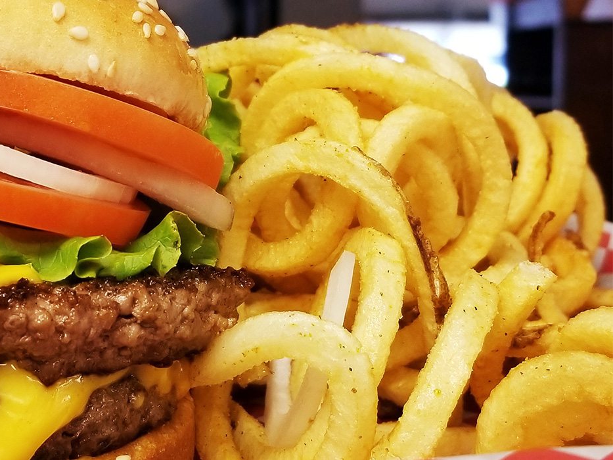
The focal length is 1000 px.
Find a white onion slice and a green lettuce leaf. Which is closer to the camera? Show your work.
White onion slice: pixel (94, 163), depth ≈ 23.2 cm
Green lettuce leaf: pixel (223, 123), depth ≈ 29.8 cm
Comparison: 23.2 < 29.8
Closer: white onion slice
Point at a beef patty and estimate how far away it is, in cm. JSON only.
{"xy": [88, 323], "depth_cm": 21.5}
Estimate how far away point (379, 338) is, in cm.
23.3
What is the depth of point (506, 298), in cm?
24.5
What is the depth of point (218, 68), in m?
0.301
